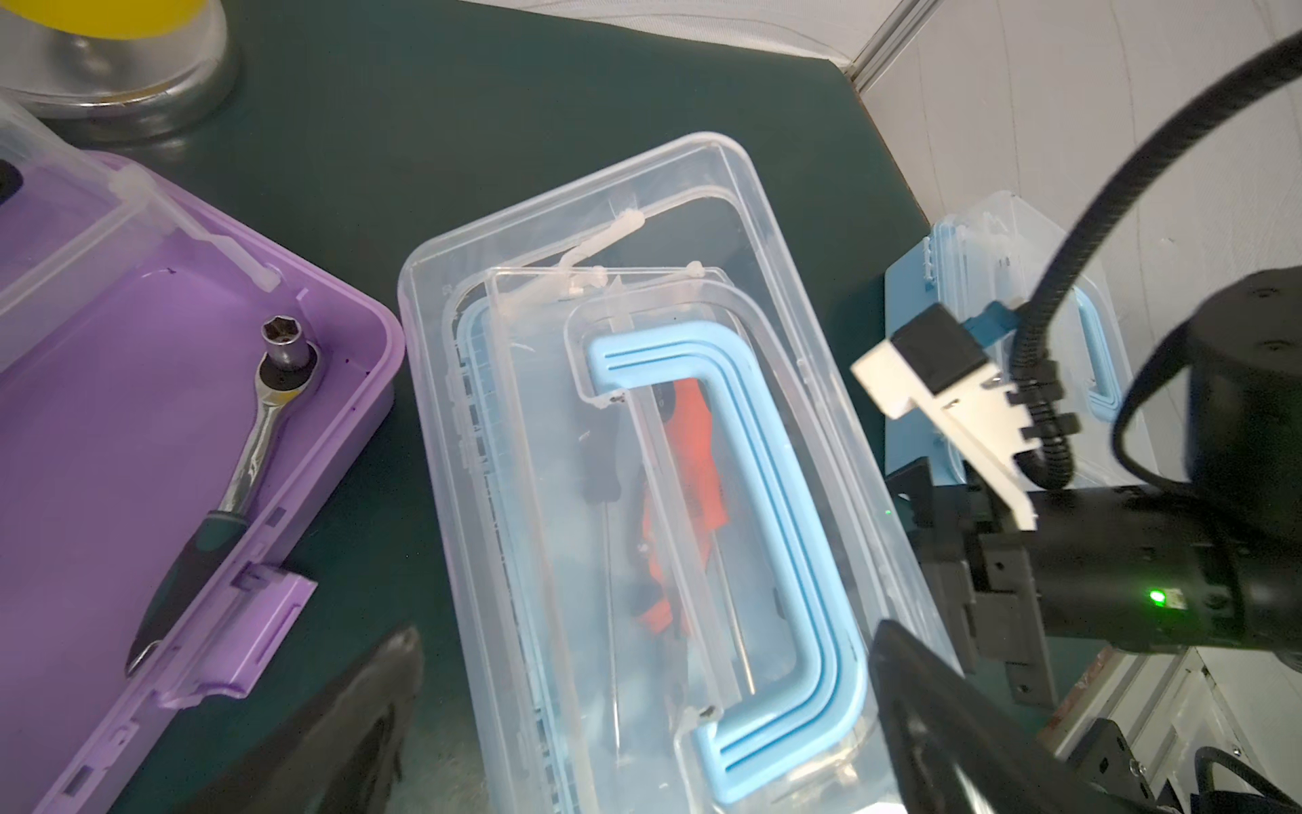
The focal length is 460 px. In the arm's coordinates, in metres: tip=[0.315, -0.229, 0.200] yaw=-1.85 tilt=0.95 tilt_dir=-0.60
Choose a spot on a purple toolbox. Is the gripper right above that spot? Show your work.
Purple toolbox: pixel (137, 300)
Going straight down, the gripper lands at: (515, 628)
Offset right in the picture ≈ -0.208 m
Offset up in the picture ≈ 0.147 m
Picture right, in the arm's axes = (cos(yaw), sin(yaw)) = (cos(-1.85), sin(-1.85)) = (-0.276, -0.961)
Picture up, in the arm's axes = (-sin(yaw), cos(yaw)) = (0.961, -0.276)
Move = offset right · picture right + offset up · picture up = -0.208 · (-0.276, -0.961) + 0.147 · (0.961, -0.276) = (0.199, 0.159) m
Goal = tip + move = (0.315, -0.229) + (0.199, 0.159) = (0.514, -0.070) m
Distance to move = √(0.199² + 0.159²) = 0.255 m
Lined up (within 0.02 m)? 0.255 ≥ 0.02, so no
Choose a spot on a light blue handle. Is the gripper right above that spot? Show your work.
Light blue handle: pixel (648, 360)
Going straight down, the gripper lands at: (515, 628)
Offset right in the picture ≈ 0.014 m
Offset up in the picture ≈ 0.082 m
Picture right, in the arm's axes = (cos(yaw), sin(yaw)) = (cos(-1.85), sin(-1.85)) = (-0.276, -0.961)
Picture up, in the arm's axes = (-sin(yaw), cos(yaw)) = (0.961, -0.276)
Move = offset right · picture right + offset up · picture up = 0.014 · (-0.276, -0.961) + 0.082 · (0.961, -0.276) = (0.075, -0.036) m
Goal = tip + move = (0.315, -0.229) + (0.075, -0.036) = (0.390, -0.265) m
Distance to move = √(0.075² + (-0.036)²) = 0.083 m
Lined up (within 0.02 m)? 0.083 ≥ 0.02, so no
